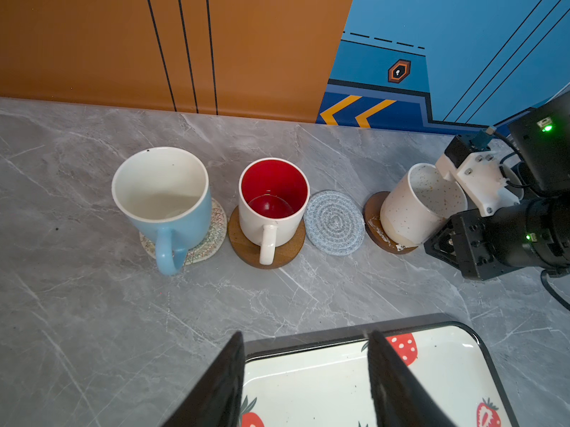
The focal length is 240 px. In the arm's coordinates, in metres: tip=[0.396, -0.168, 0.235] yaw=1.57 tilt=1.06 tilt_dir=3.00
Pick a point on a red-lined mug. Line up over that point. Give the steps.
Red-lined mug: at (272, 184)
Going straight down, the gripper lands at: (258, 367)
Gap right in the image ≈ -0.006 m, after correcting for the viewing angle (in raw pixels, the point is right of the landing spot)
Gap up in the image ≈ 0.204 m
Image right, in the arm's axes = (cos(yaw), sin(yaw)) = (cos(1.57), sin(1.57)) = (0.001, 1.000)
Image up, in the arm's axes = (-sin(yaw), cos(yaw)) = (-1.000, 0.001)
Move = gap right * image right + gap up * image up = -0.006 * (0.001, 1.000) + 0.204 * (-1.000, 0.001) = (-0.204, -0.006) m
Target = tip + move = (0.396, -0.168) + (-0.204, -0.006) = (0.192, -0.174) m
Length of the move = sqrt((-0.204)^2 + (-0.006)^2) = 0.204 m
Lined up before the move (within 0.02 m)? 0.204 >= 0.02, so no
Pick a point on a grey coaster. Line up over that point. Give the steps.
Grey coaster: at (333, 220)
Going straight down, the gripper lands at: (258, 367)
Gap right in the image ≈ 0.100 m
Gap up in the image ≈ 0.189 m
Image right, in the arm's axes = (cos(yaw), sin(yaw)) = (cos(1.57), sin(1.57)) = (0.001, 1.000)
Image up, in the arm's axes = (-sin(yaw), cos(yaw)) = (-1.000, 0.001)
Move = gap right * image right + gap up * image up = 0.100 * (0.001, 1.000) + 0.189 * (-1.000, 0.001) = (-0.189, 0.100) m
Target = tip + move = (0.396, -0.168) + (-0.189, 0.100) = (0.207, -0.068) m
Length of the move = sqrt((-0.189)^2 + 0.100^2) = 0.214 m
Lined up before the move (within 0.02 m)? 0.214 >= 0.02, so no
